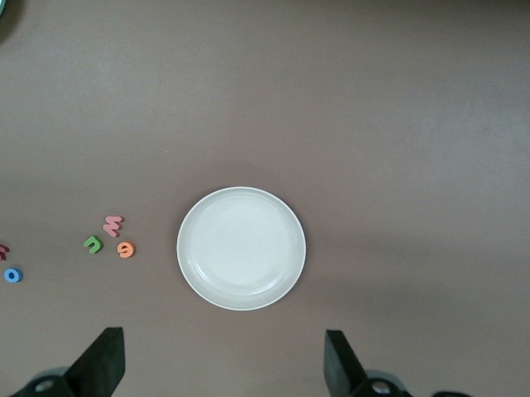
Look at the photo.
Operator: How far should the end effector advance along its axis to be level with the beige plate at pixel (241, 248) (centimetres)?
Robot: Something like 38.0 centimetres.
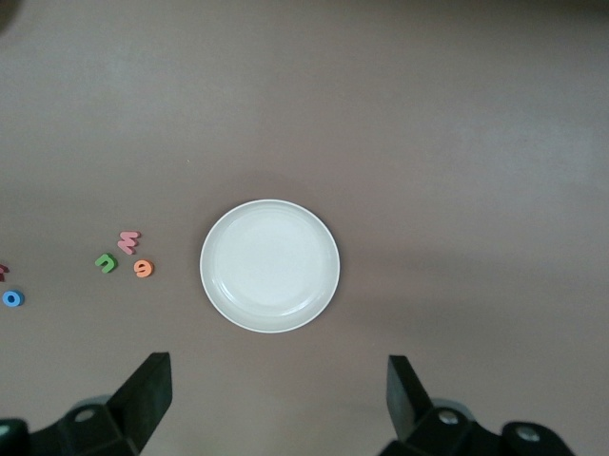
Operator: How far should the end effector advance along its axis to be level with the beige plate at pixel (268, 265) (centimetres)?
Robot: Something like 38.0 centimetres.
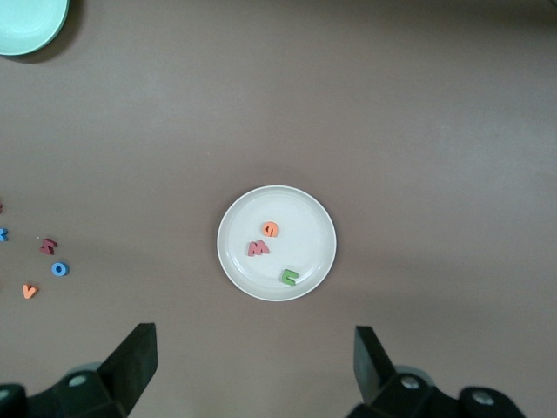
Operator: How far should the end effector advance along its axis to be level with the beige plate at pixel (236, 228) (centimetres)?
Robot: Something like 41.4 centimetres.
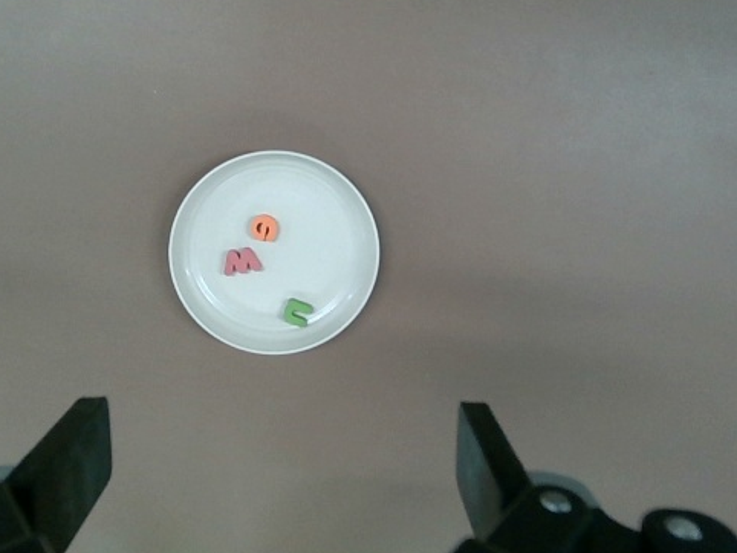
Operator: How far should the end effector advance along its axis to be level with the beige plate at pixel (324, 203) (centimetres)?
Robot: Something like 41.4 centimetres.
